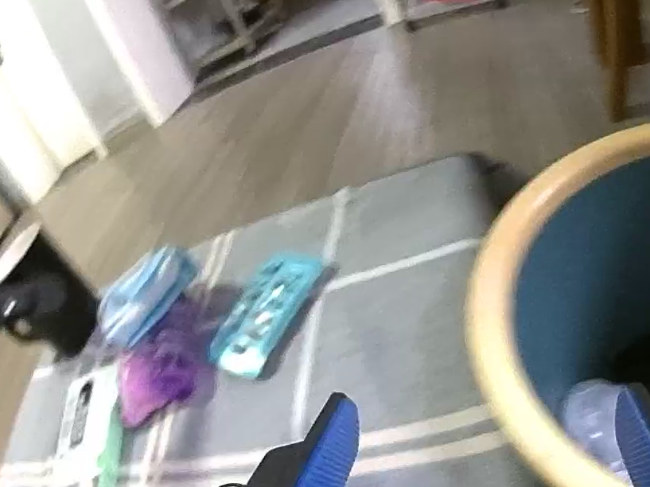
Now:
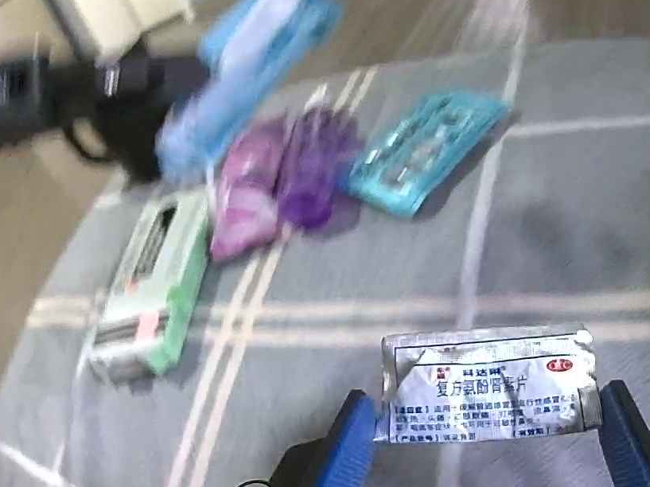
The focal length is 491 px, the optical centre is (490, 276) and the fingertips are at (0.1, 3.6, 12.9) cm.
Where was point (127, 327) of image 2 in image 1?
out of view
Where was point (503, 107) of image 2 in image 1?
[323, 262]
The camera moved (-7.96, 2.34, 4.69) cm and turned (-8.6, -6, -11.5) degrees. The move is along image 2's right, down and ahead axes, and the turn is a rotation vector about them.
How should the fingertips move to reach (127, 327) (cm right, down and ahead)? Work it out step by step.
Match in image 1: out of view, so can't triangulate
Estimated depth ≈ 21.6 cm
Right of the camera ≈ -20.1 cm
Down from the camera ≈ 2.8 cm
From the fingertips = (right, down, depth) - fingertips = (-20.1, 2.8, 21.6) - (0.1, 3.6, 12.9) = (-20.2, -0.8, 8.7) cm
Would the fingertips close on that exact spot? no
